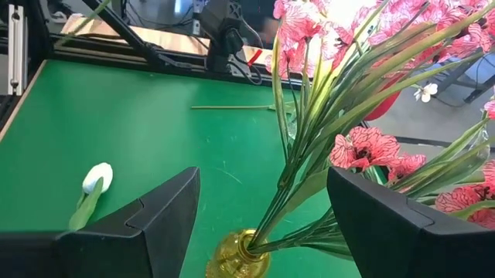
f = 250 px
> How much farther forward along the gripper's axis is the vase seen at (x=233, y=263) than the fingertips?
approx. 10.6 cm
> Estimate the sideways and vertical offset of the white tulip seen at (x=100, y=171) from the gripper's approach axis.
21.6 cm left and 11.3 cm down
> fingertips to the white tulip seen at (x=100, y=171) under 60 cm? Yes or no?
yes
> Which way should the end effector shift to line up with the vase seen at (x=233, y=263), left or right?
left
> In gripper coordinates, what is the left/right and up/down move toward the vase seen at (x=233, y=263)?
2.5 cm left and 16.5 cm down
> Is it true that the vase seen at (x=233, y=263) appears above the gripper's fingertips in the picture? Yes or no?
no
